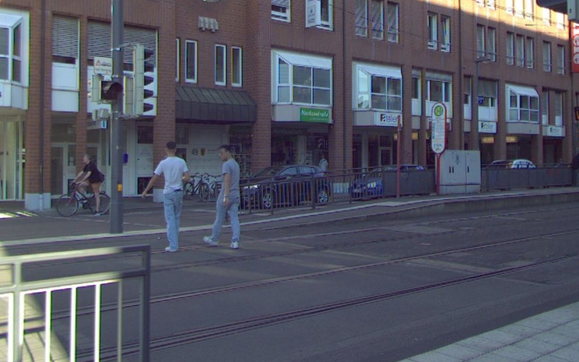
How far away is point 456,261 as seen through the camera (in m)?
8.70

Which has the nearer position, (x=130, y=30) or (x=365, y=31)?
(x=130, y=30)

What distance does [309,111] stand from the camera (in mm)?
27523

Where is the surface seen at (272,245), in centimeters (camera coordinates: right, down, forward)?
(-29, 104, 1031)

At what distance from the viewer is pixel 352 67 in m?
30.3

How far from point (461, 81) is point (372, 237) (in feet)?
92.5

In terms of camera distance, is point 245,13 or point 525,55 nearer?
point 245,13

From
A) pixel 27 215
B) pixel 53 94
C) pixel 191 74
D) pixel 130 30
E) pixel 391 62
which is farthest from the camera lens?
pixel 391 62

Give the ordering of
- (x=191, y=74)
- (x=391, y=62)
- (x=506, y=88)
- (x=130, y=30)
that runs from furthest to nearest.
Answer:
(x=506, y=88) > (x=391, y=62) > (x=191, y=74) > (x=130, y=30)

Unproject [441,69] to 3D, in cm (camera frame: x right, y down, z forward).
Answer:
(907, -640, 3560)

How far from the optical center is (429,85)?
37.5m

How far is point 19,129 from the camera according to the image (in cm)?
2291

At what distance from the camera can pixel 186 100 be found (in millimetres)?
24170

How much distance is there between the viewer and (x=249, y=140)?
2656 centimetres

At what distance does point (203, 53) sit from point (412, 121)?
13654 mm

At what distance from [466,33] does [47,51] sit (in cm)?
2586

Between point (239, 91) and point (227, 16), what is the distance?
3.27 meters

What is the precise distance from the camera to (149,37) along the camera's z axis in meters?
23.1

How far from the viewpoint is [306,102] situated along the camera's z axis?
2755cm

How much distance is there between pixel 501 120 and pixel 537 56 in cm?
649

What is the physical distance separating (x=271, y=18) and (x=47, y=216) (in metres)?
14.1

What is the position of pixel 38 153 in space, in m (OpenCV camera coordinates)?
(-8.54, -0.89, 20.28)

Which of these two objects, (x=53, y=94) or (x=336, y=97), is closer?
(x=53, y=94)
